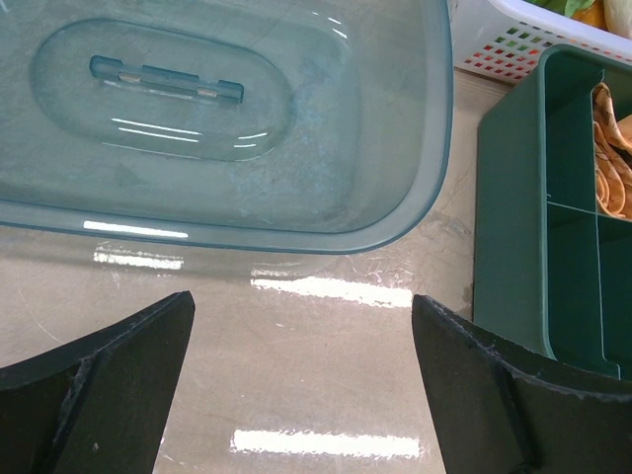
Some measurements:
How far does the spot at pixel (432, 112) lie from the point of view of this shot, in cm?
24.6
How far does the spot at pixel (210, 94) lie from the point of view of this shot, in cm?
28.3
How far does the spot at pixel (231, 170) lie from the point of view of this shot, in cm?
28.4
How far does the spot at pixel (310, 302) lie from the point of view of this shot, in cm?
28.0
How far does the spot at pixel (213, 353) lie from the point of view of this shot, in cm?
25.7
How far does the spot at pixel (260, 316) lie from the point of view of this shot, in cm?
26.9
